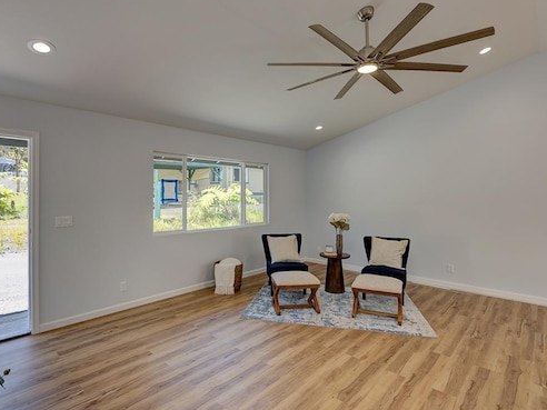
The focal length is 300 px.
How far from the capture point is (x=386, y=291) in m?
3.62

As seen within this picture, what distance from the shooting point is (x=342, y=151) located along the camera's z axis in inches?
243

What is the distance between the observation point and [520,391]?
246 cm

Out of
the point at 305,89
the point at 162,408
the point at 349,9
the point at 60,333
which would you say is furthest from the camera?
the point at 305,89

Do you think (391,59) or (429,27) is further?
(429,27)

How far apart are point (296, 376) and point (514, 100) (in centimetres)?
469

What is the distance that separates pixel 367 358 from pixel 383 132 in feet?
13.3

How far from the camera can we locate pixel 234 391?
7.54ft

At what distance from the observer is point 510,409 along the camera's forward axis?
7.41ft

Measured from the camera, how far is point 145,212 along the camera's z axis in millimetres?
3953

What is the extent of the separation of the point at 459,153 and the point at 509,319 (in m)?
2.40

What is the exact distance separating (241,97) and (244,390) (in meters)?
3.09

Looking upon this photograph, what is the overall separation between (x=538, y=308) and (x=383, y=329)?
7.84 ft

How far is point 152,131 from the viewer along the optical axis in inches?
157

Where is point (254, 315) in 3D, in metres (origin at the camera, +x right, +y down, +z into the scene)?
(-0.25, 1.33, 3.72)

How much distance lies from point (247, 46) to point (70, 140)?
223cm

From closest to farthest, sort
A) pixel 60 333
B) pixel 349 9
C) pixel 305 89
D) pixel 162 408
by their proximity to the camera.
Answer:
pixel 162 408
pixel 349 9
pixel 60 333
pixel 305 89

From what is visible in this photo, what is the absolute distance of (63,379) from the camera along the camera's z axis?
2.35 meters

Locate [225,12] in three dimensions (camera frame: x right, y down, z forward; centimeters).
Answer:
(-39, -152, 232)

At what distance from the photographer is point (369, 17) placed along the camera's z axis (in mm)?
2650

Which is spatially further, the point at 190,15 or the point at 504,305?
the point at 504,305

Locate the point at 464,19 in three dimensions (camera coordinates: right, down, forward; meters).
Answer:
(1.85, -1.82, 3.03)

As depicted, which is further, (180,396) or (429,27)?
(429,27)
